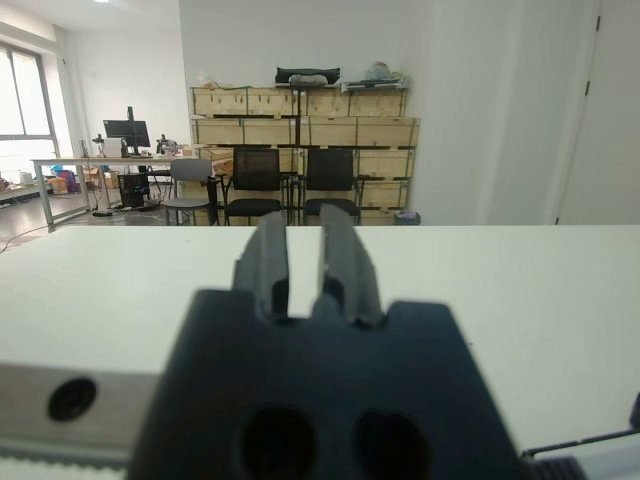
Pixel column 125, row 22 lies at roughly 3.49 meters from the camera.
The camera sees pixel column 434, row 171 at a depth of 2.60 meters.
Between pixel column 361, row 50 and pixel column 34, row 250, the greater distance from the camera belongs to pixel column 361, row 50.
Pixel column 498, row 64 is at a depth of 2.33 meters.
